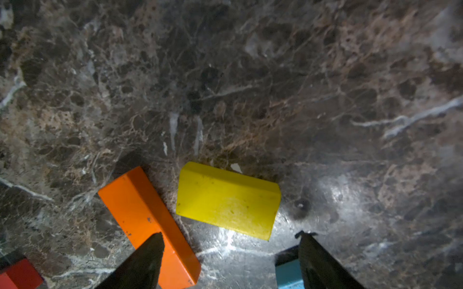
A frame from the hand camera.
the long orange block seen at 132,201 horizontal offset from tool tip = Left: 2.5 inches
the long orange block seen at 132,201 distance to camera = 4.2 inches
side shift to align with the yellow block seen at 225,199 = Left: 0.1 inches
tool tip to the yellow block seen at 225,199 along axis = 0.4 inches
Vertical direction from the gripper's centerline to the long orange block seen at 132,201 in wrist view = Up
